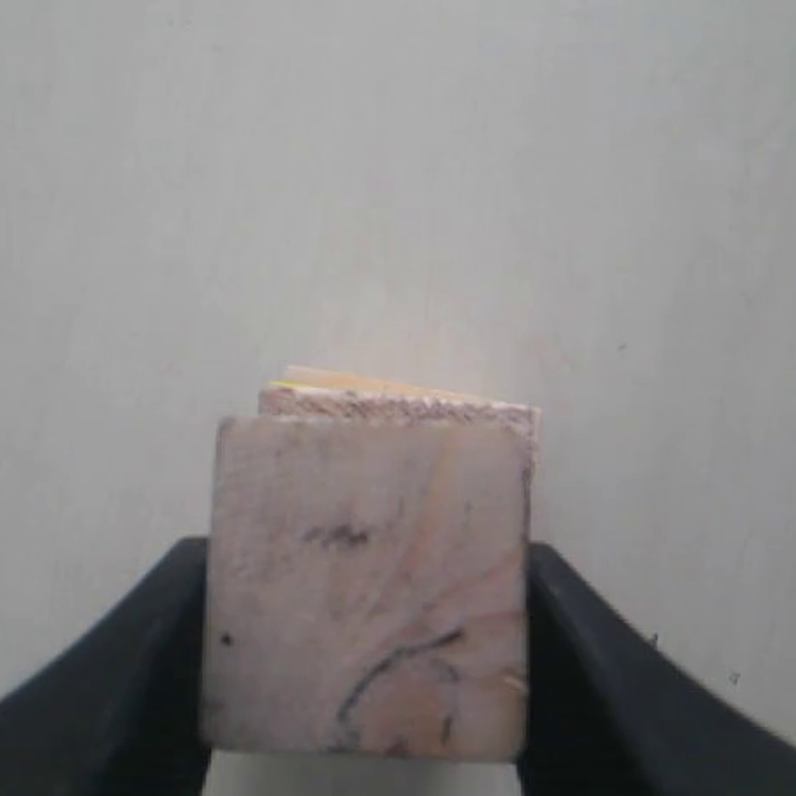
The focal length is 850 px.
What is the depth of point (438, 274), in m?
0.344
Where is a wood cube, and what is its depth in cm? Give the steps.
Pixel: (364, 597)
Edges: (208, 581), (523, 594)
Size in the image = √((523 − 208)² + (594 − 581)²) = 315 px
Physical size ≈ 3.7 cm
Distance = focal length × physical size ÷ size in the image = 850 × 3.7 ÷ 315 = 10.0 cm
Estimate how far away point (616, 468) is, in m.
0.331
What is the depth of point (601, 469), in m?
0.331
